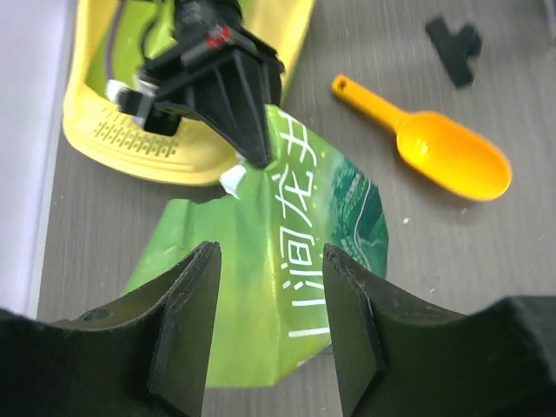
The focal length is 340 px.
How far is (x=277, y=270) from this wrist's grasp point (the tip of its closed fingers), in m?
0.07

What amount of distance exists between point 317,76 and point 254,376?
392 millimetres

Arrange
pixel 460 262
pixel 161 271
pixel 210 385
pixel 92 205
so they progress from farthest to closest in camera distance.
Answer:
pixel 92 205, pixel 460 262, pixel 161 271, pixel 210 385

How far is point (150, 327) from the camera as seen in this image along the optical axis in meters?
0.07

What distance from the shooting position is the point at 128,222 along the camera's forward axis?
0.48m

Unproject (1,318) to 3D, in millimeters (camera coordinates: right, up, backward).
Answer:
(-30, -12, -36)

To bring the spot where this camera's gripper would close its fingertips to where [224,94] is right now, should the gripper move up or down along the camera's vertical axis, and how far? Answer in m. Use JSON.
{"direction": "up", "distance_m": 0.104}

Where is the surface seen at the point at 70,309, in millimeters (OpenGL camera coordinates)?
(-290, -139, -471)

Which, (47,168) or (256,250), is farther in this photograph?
(47,168)

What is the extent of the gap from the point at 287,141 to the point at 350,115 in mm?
220

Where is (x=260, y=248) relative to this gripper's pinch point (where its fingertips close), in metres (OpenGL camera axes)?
(-0.009, -0.006, -0.069)

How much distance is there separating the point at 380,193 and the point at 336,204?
0.15 metres

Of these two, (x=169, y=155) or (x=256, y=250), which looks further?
(x=169, y=155)

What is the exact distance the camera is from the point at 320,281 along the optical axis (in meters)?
0.23

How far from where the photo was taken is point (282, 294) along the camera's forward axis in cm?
20.8

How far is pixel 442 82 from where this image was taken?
41.7cm

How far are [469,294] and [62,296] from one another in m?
0.52

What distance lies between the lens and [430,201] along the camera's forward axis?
38.9cm

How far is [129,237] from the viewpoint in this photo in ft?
1.56

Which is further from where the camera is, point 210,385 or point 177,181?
point 177,181

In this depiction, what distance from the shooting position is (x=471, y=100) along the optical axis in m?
0.40

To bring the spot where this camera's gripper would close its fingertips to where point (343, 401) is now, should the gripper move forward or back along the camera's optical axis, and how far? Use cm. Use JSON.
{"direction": "back", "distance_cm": 3.6}

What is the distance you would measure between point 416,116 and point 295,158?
19.1cm

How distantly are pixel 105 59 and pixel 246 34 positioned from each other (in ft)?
0.99

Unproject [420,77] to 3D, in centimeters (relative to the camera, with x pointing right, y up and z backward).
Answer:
(17.8, 16.6, -42.5)

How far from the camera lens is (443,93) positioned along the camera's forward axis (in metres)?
0.41

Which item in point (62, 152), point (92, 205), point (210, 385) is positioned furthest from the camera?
point (62, 152)
